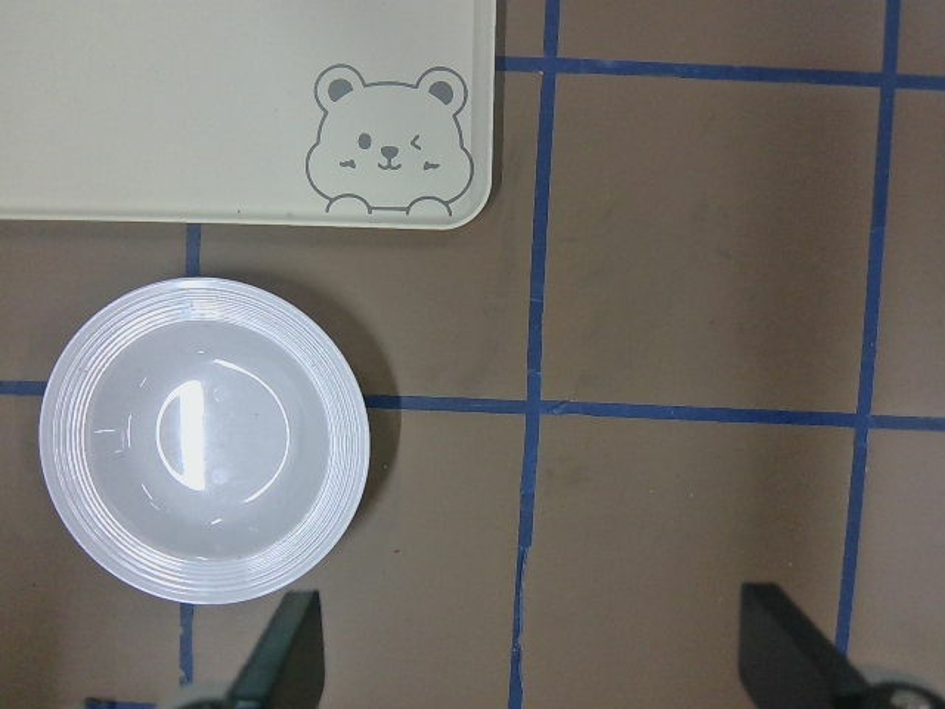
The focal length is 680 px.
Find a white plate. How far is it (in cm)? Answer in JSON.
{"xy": [204, 443], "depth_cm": 48.8}
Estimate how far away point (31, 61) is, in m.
0.47
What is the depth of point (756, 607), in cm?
13.8
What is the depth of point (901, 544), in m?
0.50
